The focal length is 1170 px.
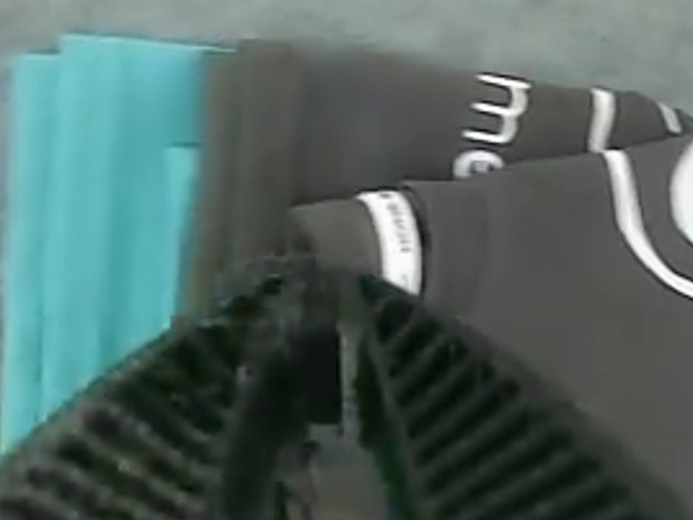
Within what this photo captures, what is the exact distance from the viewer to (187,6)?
31.3cm

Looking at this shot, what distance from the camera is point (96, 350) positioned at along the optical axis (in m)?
0.301

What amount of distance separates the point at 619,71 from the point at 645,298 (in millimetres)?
74

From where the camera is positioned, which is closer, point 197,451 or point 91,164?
point 197,451

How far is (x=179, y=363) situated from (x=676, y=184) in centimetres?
24.4

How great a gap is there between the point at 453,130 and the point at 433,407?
21.2cm

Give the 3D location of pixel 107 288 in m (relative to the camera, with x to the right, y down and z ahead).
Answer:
(-0.060, 0.007, 0.301)

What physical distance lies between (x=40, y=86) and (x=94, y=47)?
0.016 m

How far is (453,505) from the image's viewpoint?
97 millimetres

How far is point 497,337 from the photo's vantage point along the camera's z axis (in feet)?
0.998

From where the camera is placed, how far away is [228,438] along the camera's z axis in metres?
0.104

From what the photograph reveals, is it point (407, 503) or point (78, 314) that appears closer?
point (407, 503)

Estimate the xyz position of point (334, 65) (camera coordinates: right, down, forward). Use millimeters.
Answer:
(-3, -51, 304)

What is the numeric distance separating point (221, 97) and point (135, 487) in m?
0.205

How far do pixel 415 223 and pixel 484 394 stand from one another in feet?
0.603

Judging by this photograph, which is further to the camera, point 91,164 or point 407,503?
point 91,164

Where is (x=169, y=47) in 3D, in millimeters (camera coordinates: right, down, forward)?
(-46, -55, 304)

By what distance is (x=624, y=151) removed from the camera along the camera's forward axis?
32.5cm

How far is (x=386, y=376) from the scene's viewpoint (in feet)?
0.377

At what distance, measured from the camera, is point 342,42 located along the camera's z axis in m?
0.326

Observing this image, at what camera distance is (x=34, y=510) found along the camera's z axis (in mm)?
96
